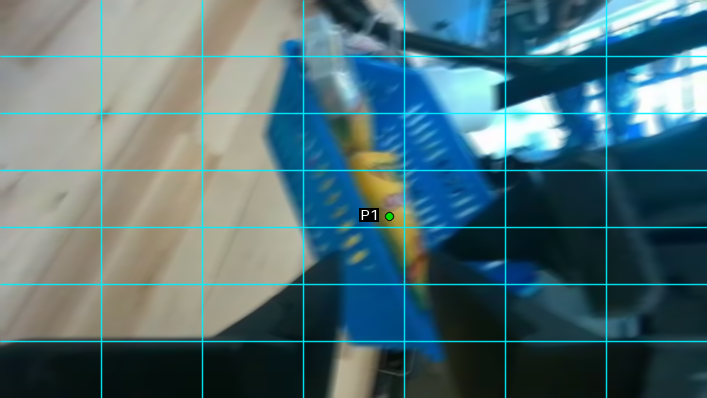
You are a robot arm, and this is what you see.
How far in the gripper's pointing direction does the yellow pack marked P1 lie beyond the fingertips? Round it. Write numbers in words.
seven centimetres
